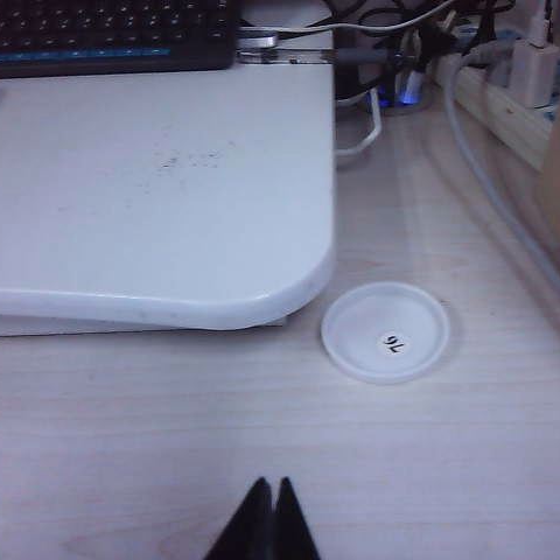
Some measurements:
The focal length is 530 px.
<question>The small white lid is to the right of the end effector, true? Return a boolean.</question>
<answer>true</answer>
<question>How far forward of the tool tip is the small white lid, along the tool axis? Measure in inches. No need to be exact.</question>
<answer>7 inches</answer>
